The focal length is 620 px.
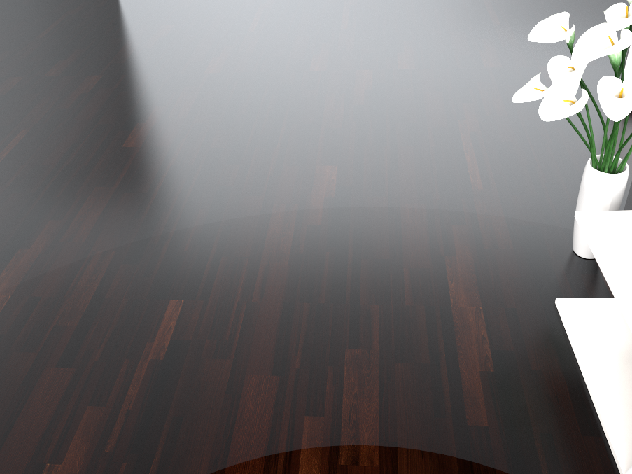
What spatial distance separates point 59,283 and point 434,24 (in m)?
2.45

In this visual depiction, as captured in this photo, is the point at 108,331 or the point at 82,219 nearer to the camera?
the point at 108,331

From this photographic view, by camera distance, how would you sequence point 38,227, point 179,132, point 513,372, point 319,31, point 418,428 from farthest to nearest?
point 319,31 > point 179,132 > point 38,227 > point 513,372 > point 418,428

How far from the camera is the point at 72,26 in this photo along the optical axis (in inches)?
145

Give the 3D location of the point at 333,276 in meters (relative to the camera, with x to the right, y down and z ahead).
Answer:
(0.05, 0.11, 1.85)

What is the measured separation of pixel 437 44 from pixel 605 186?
172 cm

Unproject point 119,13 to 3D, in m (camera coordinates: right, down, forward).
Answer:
(-1.27, -1.43, 3.83)

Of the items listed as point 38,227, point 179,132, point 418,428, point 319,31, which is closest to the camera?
point 418,428

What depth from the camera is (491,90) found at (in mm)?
2710

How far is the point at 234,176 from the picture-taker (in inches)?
90.4

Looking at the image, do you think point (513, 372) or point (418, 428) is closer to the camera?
point (418, 428)

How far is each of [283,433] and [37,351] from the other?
73 centimetres

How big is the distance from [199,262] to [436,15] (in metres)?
2.31

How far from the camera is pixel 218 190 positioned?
2232 mm

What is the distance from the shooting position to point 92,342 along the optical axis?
1706mm

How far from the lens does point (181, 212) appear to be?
214cm

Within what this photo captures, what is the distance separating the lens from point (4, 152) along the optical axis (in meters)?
2.53

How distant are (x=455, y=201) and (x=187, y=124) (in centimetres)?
122

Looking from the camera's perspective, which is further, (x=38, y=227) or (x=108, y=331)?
(x=38, y=227)

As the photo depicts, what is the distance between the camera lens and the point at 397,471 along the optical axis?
1.38 meters

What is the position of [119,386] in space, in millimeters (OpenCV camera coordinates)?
(-496, 373, 1590)

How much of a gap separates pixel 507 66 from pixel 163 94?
1.65m

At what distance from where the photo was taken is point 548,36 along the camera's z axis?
1455 mm
